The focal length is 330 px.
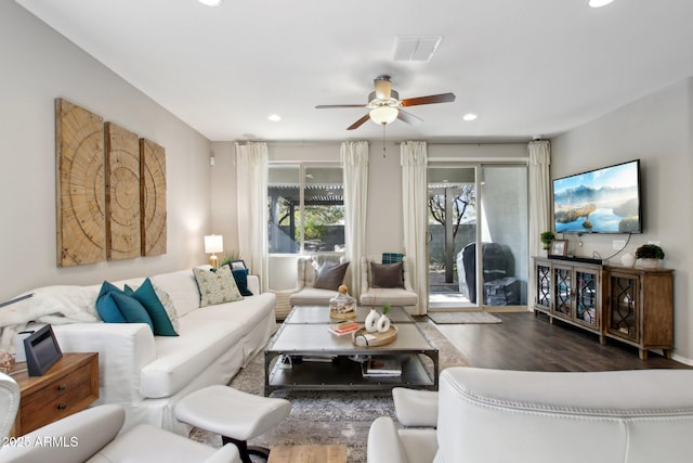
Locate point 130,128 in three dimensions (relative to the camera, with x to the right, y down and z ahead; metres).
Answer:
(-2.00, -0.95, 3.08)

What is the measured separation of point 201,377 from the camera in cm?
223

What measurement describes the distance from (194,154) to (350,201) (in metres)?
2.24

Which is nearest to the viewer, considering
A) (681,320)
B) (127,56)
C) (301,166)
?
(127,56)

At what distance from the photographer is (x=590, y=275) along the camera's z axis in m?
3.75

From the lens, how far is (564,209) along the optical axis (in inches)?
175

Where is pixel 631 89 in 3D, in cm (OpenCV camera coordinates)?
(281, -140, 326)

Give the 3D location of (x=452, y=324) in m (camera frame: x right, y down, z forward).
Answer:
(1.38, 1.22, 4.34)

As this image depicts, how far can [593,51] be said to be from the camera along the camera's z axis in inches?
100

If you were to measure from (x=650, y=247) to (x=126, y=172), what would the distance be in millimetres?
4935

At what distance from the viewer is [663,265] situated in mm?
3258

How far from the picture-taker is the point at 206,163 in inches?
190

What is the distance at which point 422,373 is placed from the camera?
245 centimetres

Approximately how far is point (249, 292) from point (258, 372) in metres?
1.15

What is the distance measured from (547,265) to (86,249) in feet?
16.7

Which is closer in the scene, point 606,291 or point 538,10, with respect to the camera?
point 538,10

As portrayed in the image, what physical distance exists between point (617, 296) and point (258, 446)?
3.74 m

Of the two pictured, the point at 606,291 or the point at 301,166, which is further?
the point at 301,166

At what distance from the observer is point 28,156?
6.77 ft

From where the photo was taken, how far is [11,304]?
6.01 ft

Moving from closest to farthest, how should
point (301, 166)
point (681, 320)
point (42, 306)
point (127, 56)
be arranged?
point (42, 306) → point (127, 56) → point (681, 320) → point (301, 166)

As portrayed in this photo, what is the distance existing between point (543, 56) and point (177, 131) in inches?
150

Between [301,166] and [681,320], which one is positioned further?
[301,166]
